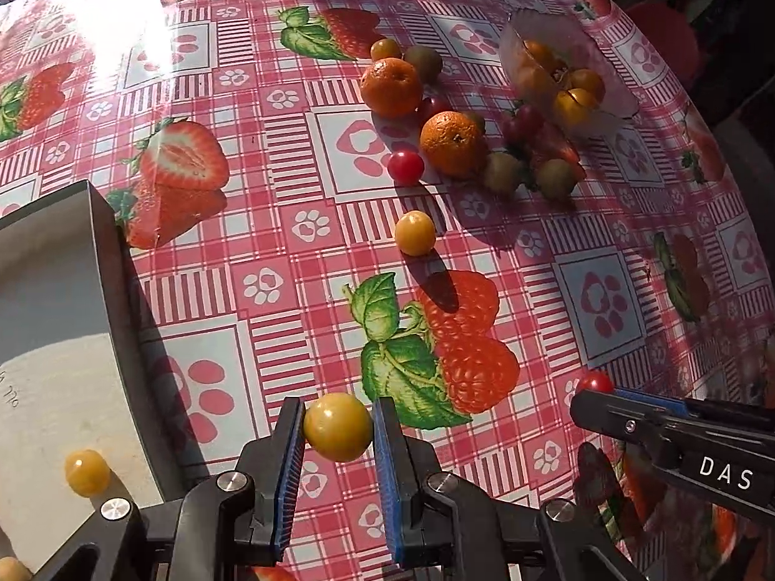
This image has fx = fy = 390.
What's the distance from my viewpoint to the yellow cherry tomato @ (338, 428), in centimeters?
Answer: I'd estimate 10.8 cm.
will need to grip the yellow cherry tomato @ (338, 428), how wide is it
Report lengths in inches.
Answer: It measures about 0.9 in.
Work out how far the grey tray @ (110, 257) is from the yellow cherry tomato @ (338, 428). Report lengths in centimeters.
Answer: ~13.6 cm
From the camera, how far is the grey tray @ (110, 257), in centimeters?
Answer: That's 16.1 cm.
